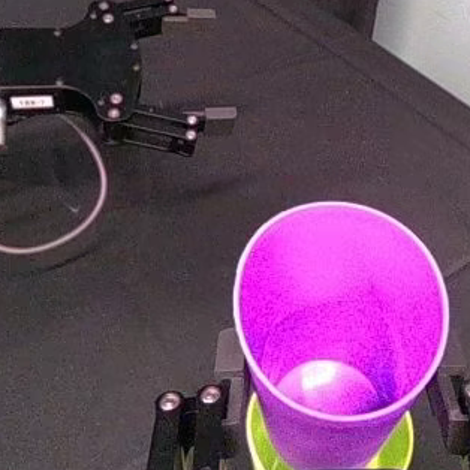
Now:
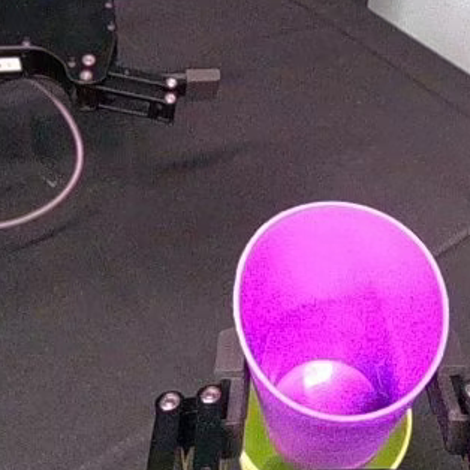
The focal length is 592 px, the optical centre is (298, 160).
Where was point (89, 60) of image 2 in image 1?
[116, 99]
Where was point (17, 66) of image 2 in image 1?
[49, 103]
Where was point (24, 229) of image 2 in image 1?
[49, 254]
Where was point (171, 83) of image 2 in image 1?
[191, 120]
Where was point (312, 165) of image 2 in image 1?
[319, 194]
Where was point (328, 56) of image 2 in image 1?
[335, 87]
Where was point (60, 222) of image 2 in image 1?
[82, 246]
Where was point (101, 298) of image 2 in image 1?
[121, 319]
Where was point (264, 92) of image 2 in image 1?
[273, 122]
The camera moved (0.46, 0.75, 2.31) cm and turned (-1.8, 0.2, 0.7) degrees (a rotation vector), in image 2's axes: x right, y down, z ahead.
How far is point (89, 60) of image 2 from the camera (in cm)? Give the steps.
Match in image 1: (116, 99)
Lens distortion: small
With the camera's turn undone = (116, 99) rotated by (1.8, -0.2, -0.7) degrees = (112, 82)
Shift in x = 112 - 89 = 23 px
Pixels from centre = 112 - 298 = -186 px
Depth = (focal length · move right - pixels from centre · move ahead) / shift = (592 · 0.46 - (-186) · 2.31) / 23 = (272.32 - (-429.66)) / 23 = 701.98 / 23 = 30.5 cm
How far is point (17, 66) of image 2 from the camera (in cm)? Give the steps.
Match in image 1: (49, 103)
Lens distortion: small
With the camera's turn undone = (49, 103) rotated by (1.8, -0.2, -0.7) degrees = (45, 87)
Shift in x = 45 - 17 = 28 px
Pixels from centre = 45 - 298 = -253 px
Depth = (focal length · move right - pixels from centre · move ahead) / shift = (592 · 0.46 - (-253) · 2.31) / 28 = (272.32 - (-584.43)) / 28 = 856.75 / 28 = 30.6 cm
